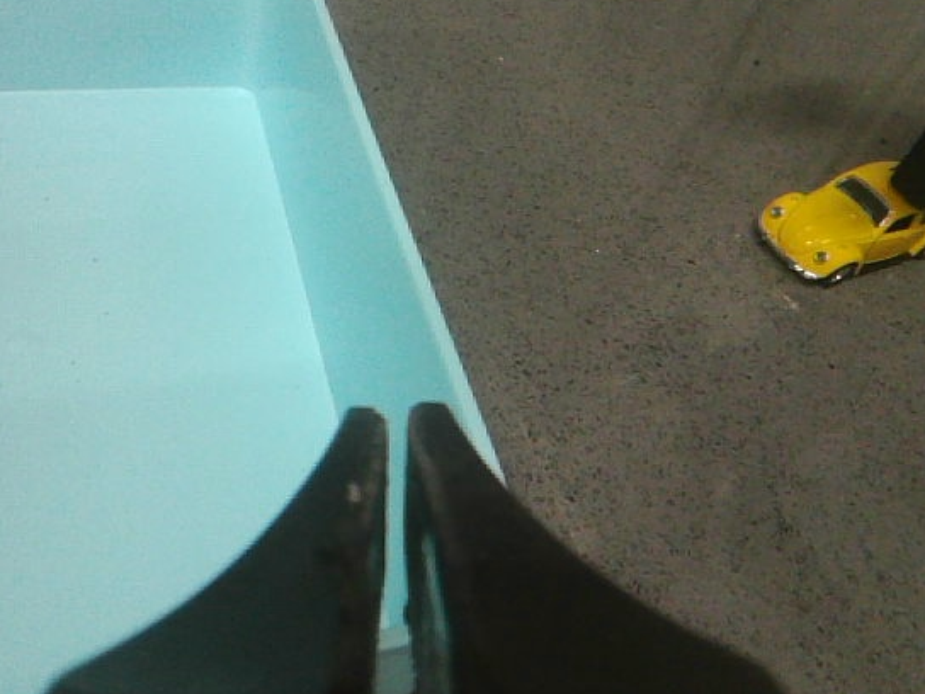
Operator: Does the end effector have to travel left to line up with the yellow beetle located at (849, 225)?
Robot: Nope.
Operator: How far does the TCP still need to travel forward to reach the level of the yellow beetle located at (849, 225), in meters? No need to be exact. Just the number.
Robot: 0.27
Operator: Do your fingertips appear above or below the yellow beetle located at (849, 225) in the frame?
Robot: Below.
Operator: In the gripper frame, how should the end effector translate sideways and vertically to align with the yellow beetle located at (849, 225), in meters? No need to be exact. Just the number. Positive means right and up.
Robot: (0.21, -0.05)
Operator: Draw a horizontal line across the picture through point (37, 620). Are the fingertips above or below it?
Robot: Above.
